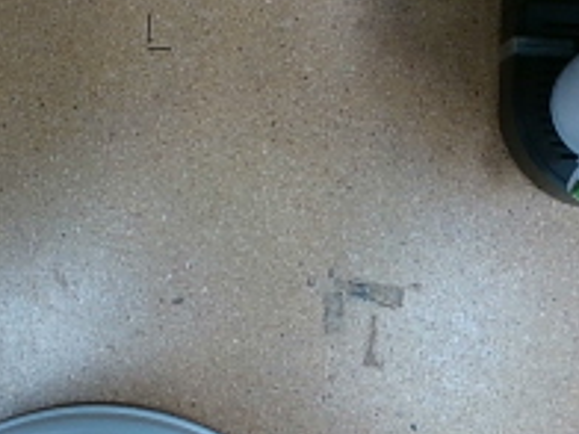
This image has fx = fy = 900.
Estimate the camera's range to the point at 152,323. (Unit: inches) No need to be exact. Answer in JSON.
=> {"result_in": 20}
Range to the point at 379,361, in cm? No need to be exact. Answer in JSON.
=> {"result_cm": 52}
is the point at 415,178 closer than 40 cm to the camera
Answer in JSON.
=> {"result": false}
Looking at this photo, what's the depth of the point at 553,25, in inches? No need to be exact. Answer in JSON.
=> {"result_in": 20}
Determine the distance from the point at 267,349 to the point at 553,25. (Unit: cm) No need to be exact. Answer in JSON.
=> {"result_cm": 24}
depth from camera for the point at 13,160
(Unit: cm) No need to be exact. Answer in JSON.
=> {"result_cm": 51}
